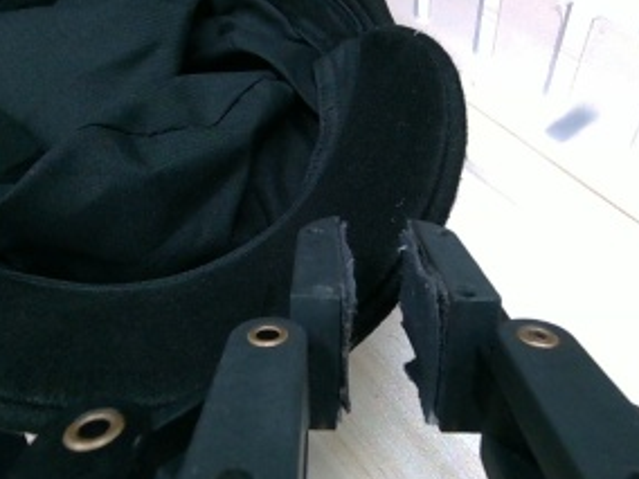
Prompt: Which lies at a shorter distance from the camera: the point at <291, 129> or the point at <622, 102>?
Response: The point at <622, 102>

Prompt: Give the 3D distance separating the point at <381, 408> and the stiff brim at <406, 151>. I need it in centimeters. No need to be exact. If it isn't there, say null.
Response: 8 cm

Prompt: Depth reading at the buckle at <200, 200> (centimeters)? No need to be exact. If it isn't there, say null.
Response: null

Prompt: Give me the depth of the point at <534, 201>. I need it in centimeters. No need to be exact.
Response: 20 cm

